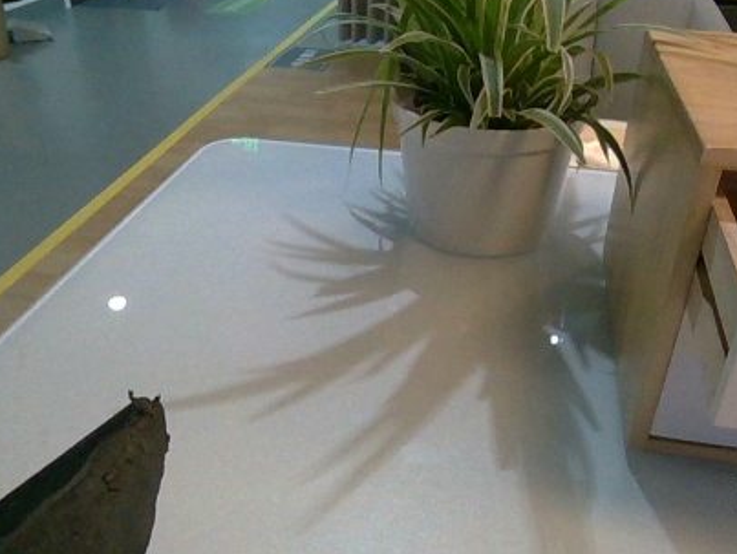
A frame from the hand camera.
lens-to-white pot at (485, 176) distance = 62.0 cm
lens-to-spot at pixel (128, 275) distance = 66.2 cm
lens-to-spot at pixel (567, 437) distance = 47.5 cm
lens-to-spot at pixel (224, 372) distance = 54.3 cm
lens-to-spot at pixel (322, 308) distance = 61.5 cm
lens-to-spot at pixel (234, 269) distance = 66.8 cm
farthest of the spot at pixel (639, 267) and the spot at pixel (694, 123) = the spot at pixel (639, 267)
